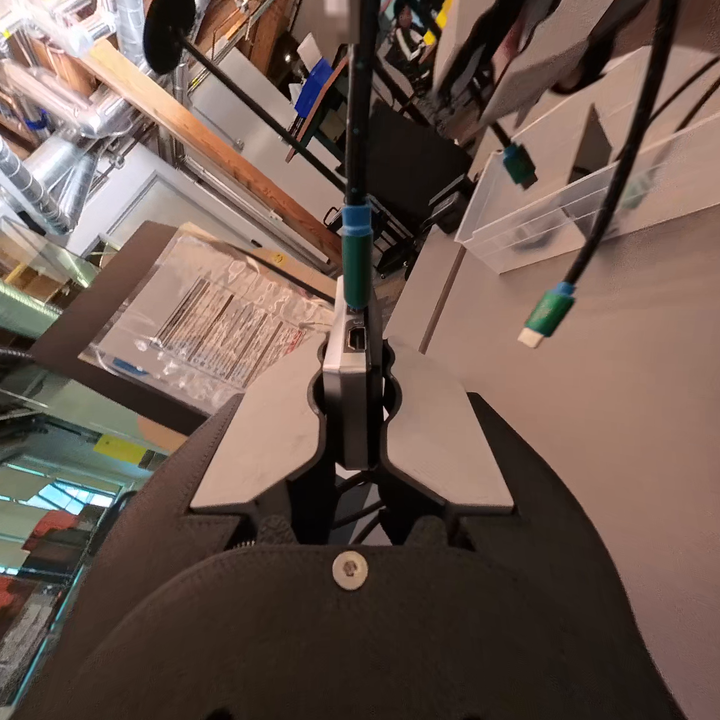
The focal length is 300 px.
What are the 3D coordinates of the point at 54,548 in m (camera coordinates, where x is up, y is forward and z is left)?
(-2.100, 3.367, 3.404)

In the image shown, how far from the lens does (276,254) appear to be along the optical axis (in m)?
0.502

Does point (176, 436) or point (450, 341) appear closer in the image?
point (176, 436)

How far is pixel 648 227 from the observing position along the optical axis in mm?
349

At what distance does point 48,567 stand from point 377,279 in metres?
4.506

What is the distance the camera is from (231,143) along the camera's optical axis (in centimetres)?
451.7

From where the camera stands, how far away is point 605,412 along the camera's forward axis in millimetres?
286

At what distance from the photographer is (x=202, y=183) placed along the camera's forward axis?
4238 mm

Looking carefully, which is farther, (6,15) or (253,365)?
(6,15)

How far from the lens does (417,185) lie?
1.015 meters

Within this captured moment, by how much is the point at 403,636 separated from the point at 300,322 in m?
0.461

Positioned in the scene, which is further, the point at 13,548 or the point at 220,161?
the point at 13,548

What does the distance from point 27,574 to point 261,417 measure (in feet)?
15.583

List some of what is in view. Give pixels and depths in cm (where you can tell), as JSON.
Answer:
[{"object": "grey table", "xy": [584, 428], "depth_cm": 29.3}, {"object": "blue collar", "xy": [357, 220], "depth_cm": 9.4}, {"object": "clear plastic box", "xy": [584, 218]}, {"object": "grey HDMI switch", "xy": [350, 409], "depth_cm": 8.7}]

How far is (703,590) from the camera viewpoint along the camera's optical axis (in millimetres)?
193

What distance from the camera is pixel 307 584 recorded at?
0.158 feet

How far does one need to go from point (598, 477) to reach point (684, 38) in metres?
0.324

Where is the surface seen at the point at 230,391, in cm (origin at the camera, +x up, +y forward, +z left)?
(-4.6, 43.6, 18.7)
